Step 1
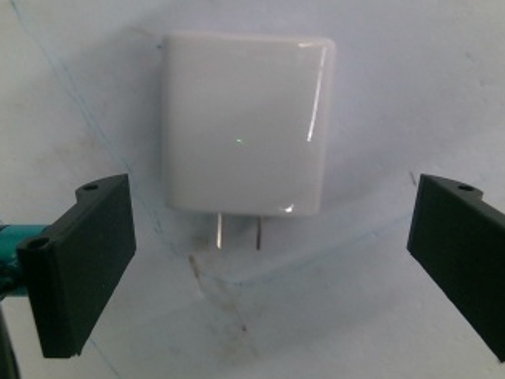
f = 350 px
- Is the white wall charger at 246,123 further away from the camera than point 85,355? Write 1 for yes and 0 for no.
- 0
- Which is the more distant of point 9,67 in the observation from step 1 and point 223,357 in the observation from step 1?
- Point 223,357 in the observation from step 1
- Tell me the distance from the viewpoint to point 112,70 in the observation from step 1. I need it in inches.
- 4.5 in
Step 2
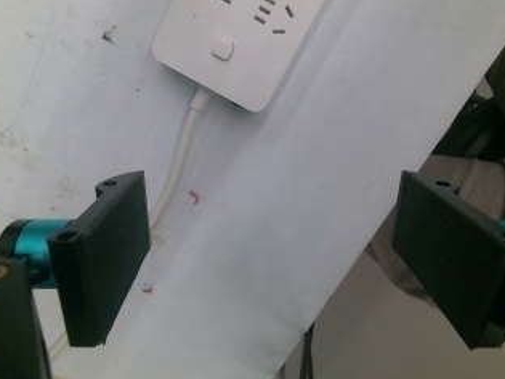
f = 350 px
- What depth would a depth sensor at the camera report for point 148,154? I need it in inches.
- 10.7 in
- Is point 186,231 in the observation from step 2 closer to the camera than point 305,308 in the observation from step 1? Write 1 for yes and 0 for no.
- 0
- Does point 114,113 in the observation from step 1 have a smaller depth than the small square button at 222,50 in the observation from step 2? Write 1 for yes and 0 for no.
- 1
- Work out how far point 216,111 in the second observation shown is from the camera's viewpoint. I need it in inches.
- 10.4 in
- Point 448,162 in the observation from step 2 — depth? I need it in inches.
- 16.4 in
